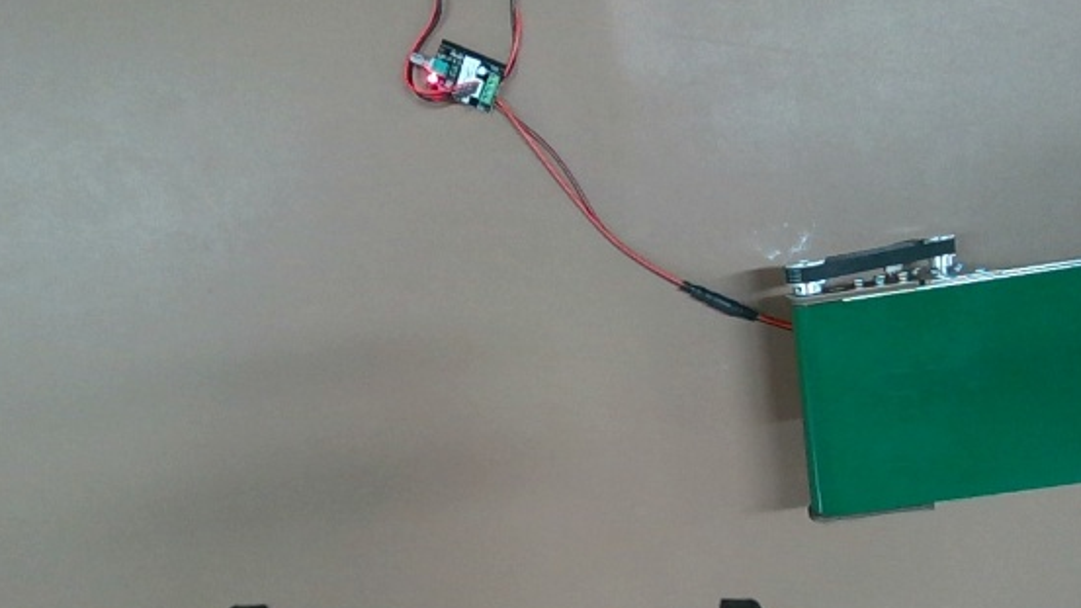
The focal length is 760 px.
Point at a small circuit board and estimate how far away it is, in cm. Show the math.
Pixel: (466, 71)
Edges: (428, 60), (496, 89)
Size in the image = √((496 - 428)² + (89 - 60)²) = 74 px
Real size ≈ 5.2 cm
Depth = focal length · real size / size in the image = 760 · 5.2 / 74 = 53.4 cm
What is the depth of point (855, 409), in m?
0.502
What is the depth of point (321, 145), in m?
0.551
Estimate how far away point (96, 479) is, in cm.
60.6
